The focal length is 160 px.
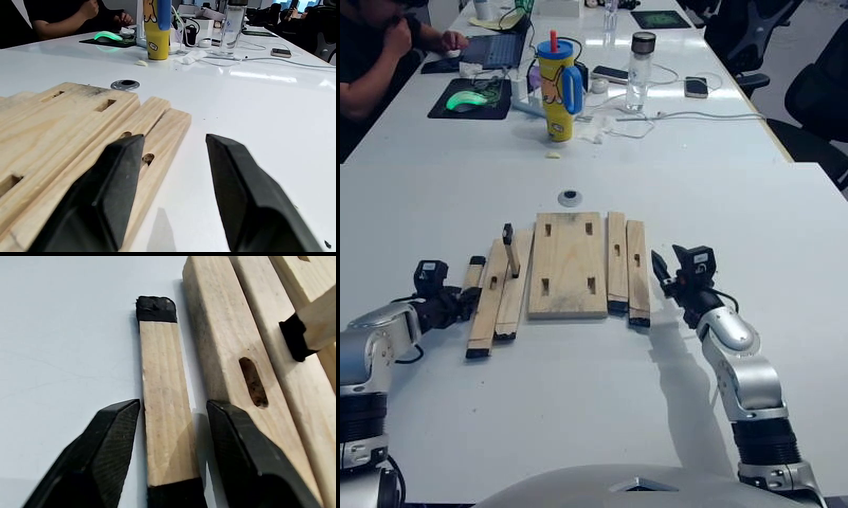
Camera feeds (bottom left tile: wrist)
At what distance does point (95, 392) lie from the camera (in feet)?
0.340

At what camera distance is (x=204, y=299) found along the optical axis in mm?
110

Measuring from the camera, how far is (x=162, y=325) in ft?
0.376

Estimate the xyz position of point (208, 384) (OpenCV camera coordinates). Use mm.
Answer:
(26, -6, 112)

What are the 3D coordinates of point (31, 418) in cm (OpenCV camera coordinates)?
(-8.2, 1.5, 9.3)

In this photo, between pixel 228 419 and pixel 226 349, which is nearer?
pixel 228 419

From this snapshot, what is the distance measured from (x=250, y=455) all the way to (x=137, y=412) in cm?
6.1

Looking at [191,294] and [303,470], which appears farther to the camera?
[191,294]

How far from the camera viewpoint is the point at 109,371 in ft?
0.360

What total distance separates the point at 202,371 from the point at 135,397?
5.4 centimetres

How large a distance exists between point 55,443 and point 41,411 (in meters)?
0.021

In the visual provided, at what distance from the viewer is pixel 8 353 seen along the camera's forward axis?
0.336 ft

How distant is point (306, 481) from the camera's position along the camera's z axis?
0.080 metres

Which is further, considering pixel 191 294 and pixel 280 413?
pixel 191 294

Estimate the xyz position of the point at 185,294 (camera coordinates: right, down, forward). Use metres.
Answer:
(0.013, -0.091, 0.146)

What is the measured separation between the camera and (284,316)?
113 mm

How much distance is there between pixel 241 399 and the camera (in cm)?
8.8

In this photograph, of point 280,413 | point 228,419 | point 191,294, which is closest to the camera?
point 228,419

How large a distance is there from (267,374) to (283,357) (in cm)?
1.8

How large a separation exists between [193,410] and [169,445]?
3.6 cm

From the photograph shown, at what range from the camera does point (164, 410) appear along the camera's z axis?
92 mm

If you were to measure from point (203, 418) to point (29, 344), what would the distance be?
5.07 inches

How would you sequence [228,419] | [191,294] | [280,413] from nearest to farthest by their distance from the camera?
[228,419] < [280,413] < [191,294]
